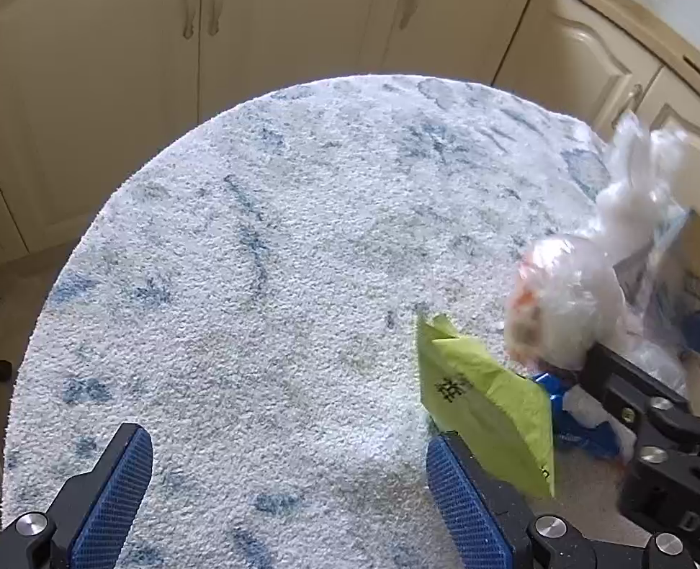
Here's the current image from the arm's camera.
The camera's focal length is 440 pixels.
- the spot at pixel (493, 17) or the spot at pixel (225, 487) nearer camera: The spot at pixel (225, 487).
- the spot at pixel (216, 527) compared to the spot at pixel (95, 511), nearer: The spot at pixel (95, 511).
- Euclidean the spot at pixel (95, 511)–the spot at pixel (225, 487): 7 centimeters.
